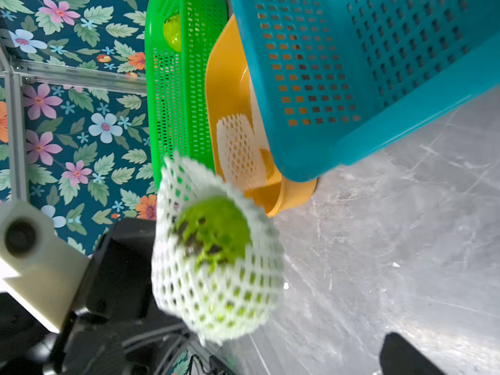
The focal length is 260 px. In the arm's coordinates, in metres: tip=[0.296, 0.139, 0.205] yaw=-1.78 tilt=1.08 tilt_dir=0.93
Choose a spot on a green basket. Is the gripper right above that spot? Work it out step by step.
Green basket: pixel (197, 8)
Spot straight below the gripper: (476, 261)
Error right in the image ≈ -0.319 m
Error up in the image ≈ 0.294 m
Image right, in the arm's axes = (cos(yaw), sin(yaw)) = (cos(-1.78), sin(-1.78)) = (-0.208, -0.978)
Image up, in the arm's axes = (-sin(yaw), cos(yaw)) = (0.978, -0.208)
Move = error right × image right + error up × image up = -0.319 × (-0.208, -0.978) + 0.294 × (0.978, -0.208) = (0.354, 0.251) m
Target = tip + move = (0.296, 0.139) + (0.354, 0.251) = (0.650, 0.390) m
Distance to move = √(0.354² + 0.251²) = 0.434 m
Lined up (within 0.02 m)? 0.434 ≥ 0.02, so no
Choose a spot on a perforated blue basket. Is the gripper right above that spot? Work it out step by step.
Perforated blue basket: pixel (371, 49)
Spot straight below the gripper: (476, 261)
Error right in the image ≈ -0.085 m
Error up in the image ≈ 0.170 m
Image right, in the arm's axes = (cos(yaw), sin(yaw)) = (cos(-1.78), sin(-1.78)) = (-0.208, -0.978)
Image up, in the arm's axes = (-sin(yaw), cos(yaw)) = (0.978, -0.208)
Move = error right × image right + error up × image up = -0.085 × (-0.208, -0.978) + 0.170 × (0.978, -0.208) = (0.184, 0.048) m
Target = tip + move = (0.296, 0.139) + (0.184, 0.048) = (0.480, 0.187) m
Distance to move = √(0.184² + 0.048²) = 0.190 m
Lined up (within 0.02 m)? 0.190 ≥ 0.02, so no
